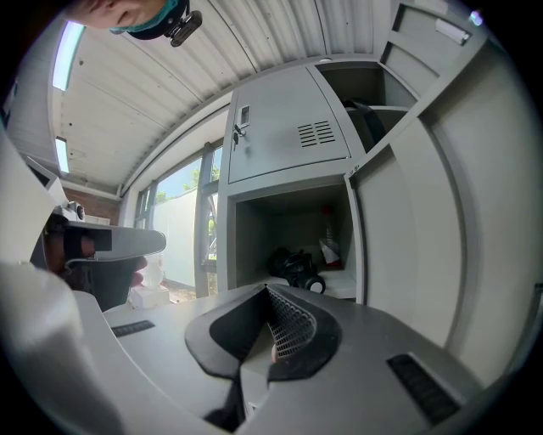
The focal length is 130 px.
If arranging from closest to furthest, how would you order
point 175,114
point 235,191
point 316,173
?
point 316,173, point 235,191, point 175,114

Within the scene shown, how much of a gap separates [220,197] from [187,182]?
68.58 inches

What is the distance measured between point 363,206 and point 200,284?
1.443 metres

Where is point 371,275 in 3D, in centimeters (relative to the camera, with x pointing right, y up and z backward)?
(14.6, -8.1, -14.7)

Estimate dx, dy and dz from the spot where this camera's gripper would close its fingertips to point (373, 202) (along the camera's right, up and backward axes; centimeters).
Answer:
(14.8, 7.6, -3.9)

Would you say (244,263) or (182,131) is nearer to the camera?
(244,263)

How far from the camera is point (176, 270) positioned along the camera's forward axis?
1.439m

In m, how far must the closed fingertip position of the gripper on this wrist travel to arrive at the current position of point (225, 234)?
0.173

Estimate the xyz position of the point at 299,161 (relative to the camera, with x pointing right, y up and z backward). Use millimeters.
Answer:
(55, 109, -227)

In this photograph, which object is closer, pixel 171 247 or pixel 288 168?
pixel 288 168

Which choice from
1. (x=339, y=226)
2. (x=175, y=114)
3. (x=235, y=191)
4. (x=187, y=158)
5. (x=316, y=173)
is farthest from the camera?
(x=187, y=158)

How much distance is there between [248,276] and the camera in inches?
12.03

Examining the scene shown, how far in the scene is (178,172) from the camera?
1.740 m

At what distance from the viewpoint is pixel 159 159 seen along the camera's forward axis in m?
1.526

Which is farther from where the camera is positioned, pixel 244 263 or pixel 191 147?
pixel 191 147

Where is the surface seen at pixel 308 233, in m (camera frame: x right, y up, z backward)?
(0.158, -0.056, -0.510)

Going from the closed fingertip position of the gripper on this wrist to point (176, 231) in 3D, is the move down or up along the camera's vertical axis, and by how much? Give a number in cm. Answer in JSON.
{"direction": "down", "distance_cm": 11.1}

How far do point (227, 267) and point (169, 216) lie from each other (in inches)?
80.29

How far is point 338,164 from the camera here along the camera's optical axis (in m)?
0.198

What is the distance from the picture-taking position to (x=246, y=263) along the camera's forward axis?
30.8 centimetres

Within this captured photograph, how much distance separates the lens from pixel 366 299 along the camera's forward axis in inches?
5.76

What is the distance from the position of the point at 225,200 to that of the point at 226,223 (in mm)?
52

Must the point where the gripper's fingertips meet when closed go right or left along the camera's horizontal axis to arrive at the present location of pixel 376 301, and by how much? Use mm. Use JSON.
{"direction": "right", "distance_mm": 154}

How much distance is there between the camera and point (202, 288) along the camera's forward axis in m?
1.122

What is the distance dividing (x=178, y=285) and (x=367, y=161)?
204.6 cm

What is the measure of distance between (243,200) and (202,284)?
4.139 feet

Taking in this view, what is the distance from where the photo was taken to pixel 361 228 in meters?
0.170
